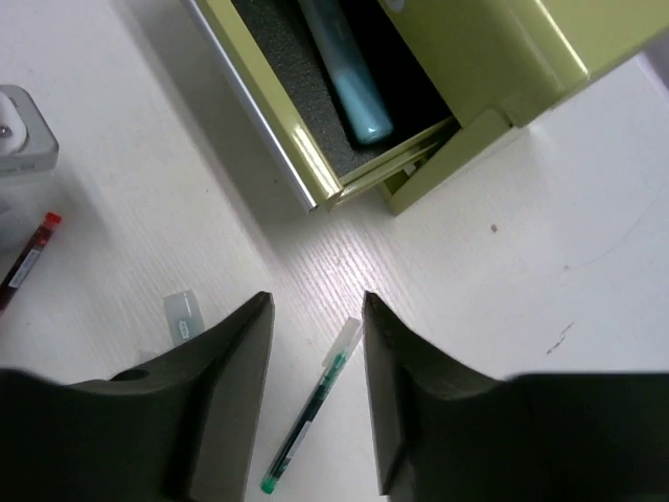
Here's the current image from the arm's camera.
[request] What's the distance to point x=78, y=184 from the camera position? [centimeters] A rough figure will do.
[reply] approximately 31 cm
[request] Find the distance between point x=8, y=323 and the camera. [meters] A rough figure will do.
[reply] approximately 0.29 m
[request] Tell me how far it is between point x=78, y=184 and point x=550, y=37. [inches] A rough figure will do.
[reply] approximately 12 in
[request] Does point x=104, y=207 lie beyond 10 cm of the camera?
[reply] yes
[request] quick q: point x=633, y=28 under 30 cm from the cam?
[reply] yes
